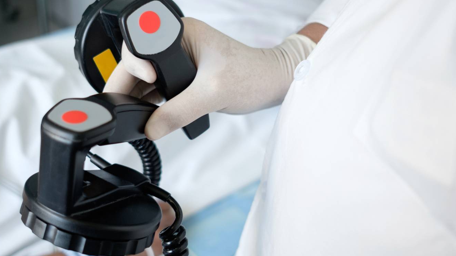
| the paddle electrode disc located at <109, 33> depth from viewpoint | 53.6 centimeters |
| the black defibrillator paddle located at <140, 38> z distance from camera | 48.7 centimeters |
| the coiled black cable located at <149, 158> vs the point at <356, 136> closest | the point at <356, 136> |
| camera-to-white latex glove located at <213, 77> distance | 55.1 centimeters |
| depth of the point at <325, 181> | 49.1 centimeters |
| farther of the point at <244, 174> and the point at <137, 109> | the point at <244, 174> |
| the point at <325, 181>–the white latex glove located at <213, 77> distance | 13.2 centimeters |
